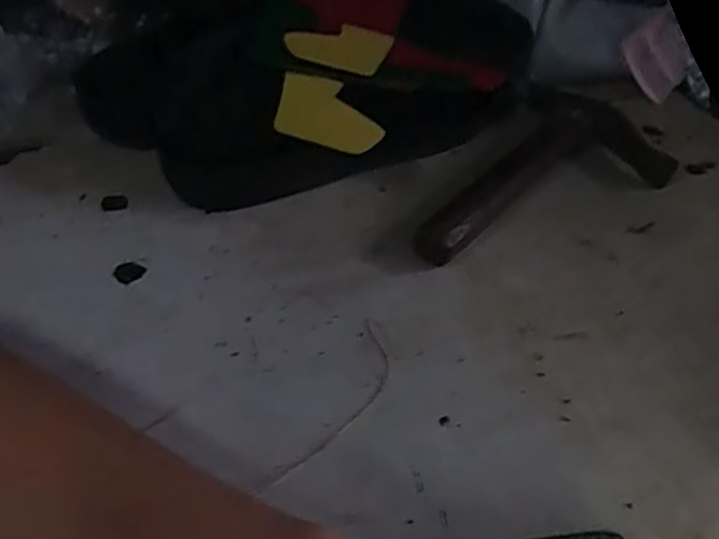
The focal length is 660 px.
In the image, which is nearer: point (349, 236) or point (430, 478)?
point (430, 478)

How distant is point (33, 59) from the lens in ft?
1.321

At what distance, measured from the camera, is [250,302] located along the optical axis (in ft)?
1.038

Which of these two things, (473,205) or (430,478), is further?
(473,205)

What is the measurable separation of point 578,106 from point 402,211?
0.139 meters

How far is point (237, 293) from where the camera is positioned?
12.59 inches

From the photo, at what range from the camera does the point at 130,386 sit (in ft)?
0.921

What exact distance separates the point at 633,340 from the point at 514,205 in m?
0.103

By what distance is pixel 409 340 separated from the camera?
1.017 feet

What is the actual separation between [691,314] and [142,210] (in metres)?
0.294

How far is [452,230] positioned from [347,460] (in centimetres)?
13.5

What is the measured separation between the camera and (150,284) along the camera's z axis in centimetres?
32.2

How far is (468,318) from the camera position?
32.0 centimetres

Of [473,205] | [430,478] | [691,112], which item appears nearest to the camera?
[430,478]

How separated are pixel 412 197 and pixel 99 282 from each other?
7.01 inches

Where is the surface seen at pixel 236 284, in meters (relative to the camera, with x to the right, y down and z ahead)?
(-0.061, 0.007, 0.325)

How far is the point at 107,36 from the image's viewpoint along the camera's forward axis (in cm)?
42.0

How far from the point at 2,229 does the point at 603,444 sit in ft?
1.034

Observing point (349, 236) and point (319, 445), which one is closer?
point (319, 445)

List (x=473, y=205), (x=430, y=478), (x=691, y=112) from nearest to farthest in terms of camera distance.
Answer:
(x=430, y=478) → (x=473, y=205) → (x=691, y=112)

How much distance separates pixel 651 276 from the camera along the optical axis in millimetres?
354

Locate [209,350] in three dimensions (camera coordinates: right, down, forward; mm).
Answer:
(-67, 36, 294)

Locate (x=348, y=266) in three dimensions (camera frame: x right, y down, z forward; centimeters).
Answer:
(-0.6, -0.1, 34.0)
